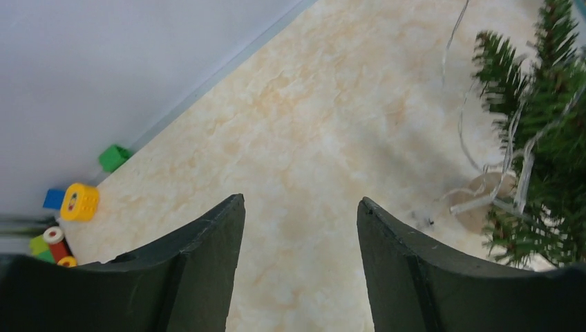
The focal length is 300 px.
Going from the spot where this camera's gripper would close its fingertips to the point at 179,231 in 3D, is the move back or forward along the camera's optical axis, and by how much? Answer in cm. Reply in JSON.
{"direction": "back", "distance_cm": 4.9}

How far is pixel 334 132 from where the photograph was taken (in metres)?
0.465

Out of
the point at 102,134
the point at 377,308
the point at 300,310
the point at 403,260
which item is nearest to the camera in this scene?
the point at 403,260

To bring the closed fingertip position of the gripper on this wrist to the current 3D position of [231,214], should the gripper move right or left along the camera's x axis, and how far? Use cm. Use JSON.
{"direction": "left", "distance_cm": 2.8}

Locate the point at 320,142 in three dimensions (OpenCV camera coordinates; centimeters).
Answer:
(3.5, -3.6, 46.5)

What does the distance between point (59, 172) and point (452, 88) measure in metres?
0.653

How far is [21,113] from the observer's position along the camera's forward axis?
0.396 meters

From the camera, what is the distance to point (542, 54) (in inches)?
7.86

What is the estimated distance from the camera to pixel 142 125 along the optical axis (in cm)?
54.4

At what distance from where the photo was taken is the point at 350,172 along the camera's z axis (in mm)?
444

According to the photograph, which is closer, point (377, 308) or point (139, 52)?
point (377, 308)

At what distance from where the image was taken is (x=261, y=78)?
516 millimetres

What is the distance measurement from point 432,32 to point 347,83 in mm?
155

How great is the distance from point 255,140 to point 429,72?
11.48 inches

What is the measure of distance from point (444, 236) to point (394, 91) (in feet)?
0.735

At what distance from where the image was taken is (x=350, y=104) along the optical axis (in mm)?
471

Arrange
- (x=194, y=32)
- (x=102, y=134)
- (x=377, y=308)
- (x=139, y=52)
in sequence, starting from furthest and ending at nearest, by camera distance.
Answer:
(x=102, y=134) → (x=194, y=32) → (x=139, y=52) → (x=377, y=308)

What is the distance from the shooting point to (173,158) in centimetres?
51.4

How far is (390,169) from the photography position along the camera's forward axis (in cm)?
43.3

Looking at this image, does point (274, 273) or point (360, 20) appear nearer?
point (274, 273)

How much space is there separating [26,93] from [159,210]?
9.25 inches

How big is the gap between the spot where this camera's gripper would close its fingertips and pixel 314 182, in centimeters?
30.4

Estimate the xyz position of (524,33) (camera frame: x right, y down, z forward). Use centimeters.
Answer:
(33.9, -19.7, 44.0)

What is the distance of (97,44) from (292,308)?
443mm

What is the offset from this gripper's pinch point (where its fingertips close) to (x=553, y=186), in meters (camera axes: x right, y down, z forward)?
(0.132, -0.009, 0.003)

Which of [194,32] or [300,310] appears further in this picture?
[194,32]

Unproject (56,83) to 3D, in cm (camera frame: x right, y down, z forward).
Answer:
(-32.4, -11.1, 39.6)
